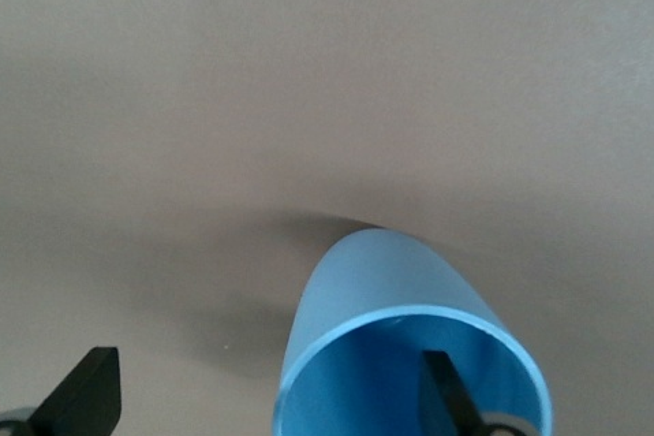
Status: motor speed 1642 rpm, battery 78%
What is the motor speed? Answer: 1642 rpm
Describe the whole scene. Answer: A light blue cup sits on a plain greyish-beige surface with its open end facing the camera. Two black gripper fingers come in from the bottom, one at the left and one over the cup's opening. Soft shadows fall on the surface around the cup.
Please report the distance between the fingertips and the cup at x=381, y=294. [cm] Answer: 4.1
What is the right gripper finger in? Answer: The right black finger reaches into the open mouth of the blue cup.
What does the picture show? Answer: A close view of a blue cup on a plain greyish surface, with black gripper fingers at the bottom edge.
